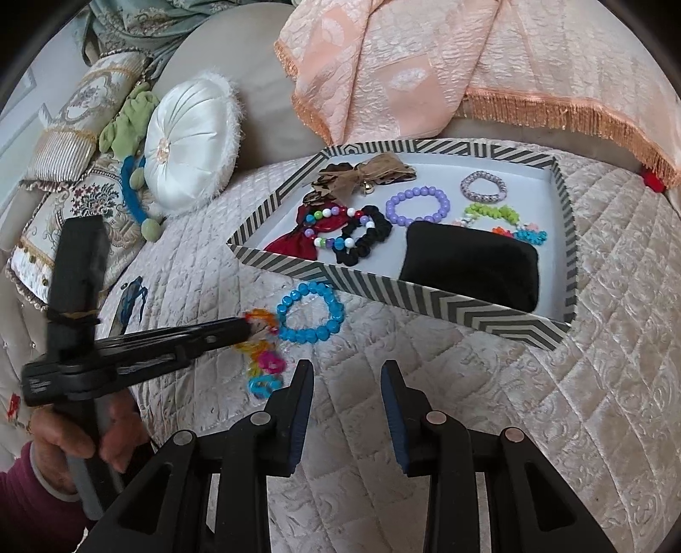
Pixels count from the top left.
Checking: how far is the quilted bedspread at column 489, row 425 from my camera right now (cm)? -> Roughly 12.4 cm.
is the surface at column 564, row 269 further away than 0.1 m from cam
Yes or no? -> Yes.
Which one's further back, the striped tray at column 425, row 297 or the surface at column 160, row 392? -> The surface at column 160, row 392.
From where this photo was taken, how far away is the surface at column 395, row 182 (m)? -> Roughly 0.296 m.
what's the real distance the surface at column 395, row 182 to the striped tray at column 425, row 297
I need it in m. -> Roughly 0.198 m.
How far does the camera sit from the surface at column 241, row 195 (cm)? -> Roughly 47.0 cm.
